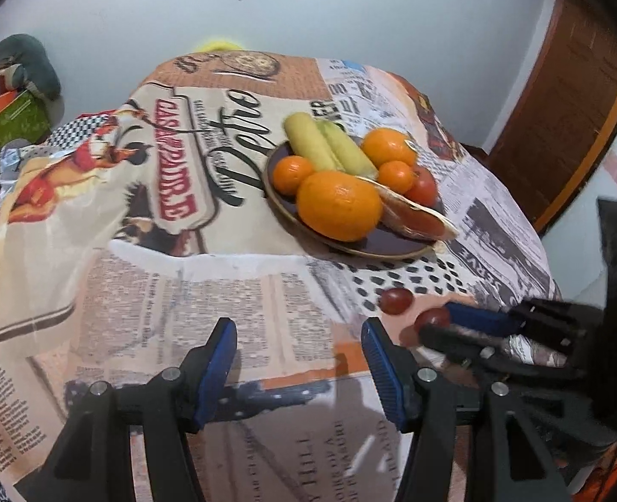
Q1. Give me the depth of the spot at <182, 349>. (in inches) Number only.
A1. 5.6

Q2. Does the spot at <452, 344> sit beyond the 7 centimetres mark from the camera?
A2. yep

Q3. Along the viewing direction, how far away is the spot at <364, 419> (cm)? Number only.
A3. 13.2

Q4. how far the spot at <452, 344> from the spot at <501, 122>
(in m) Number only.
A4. 2.346

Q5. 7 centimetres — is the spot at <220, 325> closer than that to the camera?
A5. nope

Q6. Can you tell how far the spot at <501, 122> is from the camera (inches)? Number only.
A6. 60.4

